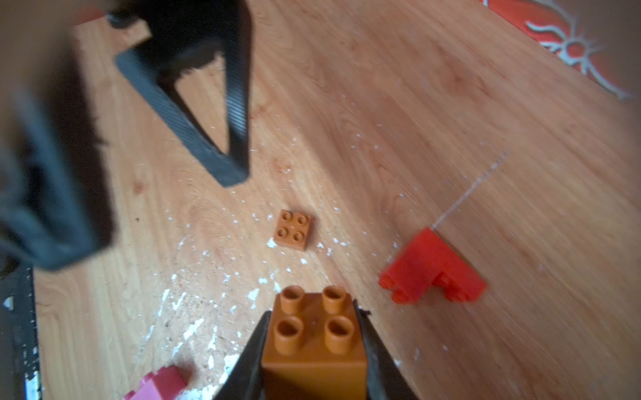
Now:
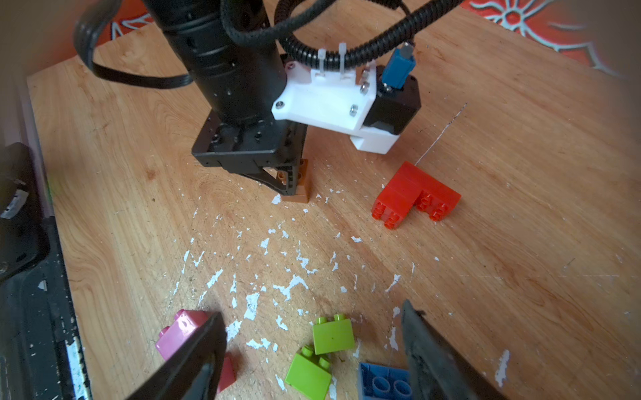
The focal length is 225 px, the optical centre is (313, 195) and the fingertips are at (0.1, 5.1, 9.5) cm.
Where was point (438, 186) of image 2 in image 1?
[461, 266]
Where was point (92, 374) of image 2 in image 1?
out of view
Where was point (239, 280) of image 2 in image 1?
[219, 336]
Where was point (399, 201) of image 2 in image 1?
[413, 279]
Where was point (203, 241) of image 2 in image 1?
[186, 280]
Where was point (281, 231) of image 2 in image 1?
[273, 282]
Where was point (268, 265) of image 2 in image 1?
[254, 323]
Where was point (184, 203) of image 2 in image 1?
[170, 230]
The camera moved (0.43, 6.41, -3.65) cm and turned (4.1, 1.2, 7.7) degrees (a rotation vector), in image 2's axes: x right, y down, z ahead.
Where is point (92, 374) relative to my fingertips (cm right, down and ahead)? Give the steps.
In image 1: out of view, so can't triangulate
Depth: about 20.4 cm
Right of the camera: about -20.1 cm
Down from the camera: about 15.3 cm
Offset = (right, down, depth) - fingertips = (-20.1, 15.3, 20.4) - (0.1, 5.1, 9.5) = (-20.2, 10.2, 10.9) cm
Between the fingers? no
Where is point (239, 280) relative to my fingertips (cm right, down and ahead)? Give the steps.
In image 1: (219, 336)
Lens distortion: small
With the camera's turn undone = (219, 336) rotated by (-4.1, -1.2, -7.7) degrees = (231, 373)
Shift in y = 373 - 280 = 93 px
Pixels from centre = 373 - 195 = 178 px
Depth = (focal length * move down - pixels from centre * move ahead) / shift = (225 * 6.41 - 178 * (-3.65)) / 93 = (1442.25 - (-649.7)) / 93 = 2091.95 / 93 = 22.5 cm
Right of the camera: about -7.5 cm
Down from the camera: about 8.0 cm
Offset = (right, down, depth) - fingertips = (-7.5, 8.0, 22.5) - (0.1, 5.1, 9.5) = (-7.6, 2.9, 13.0) cm
Between the fingers? no
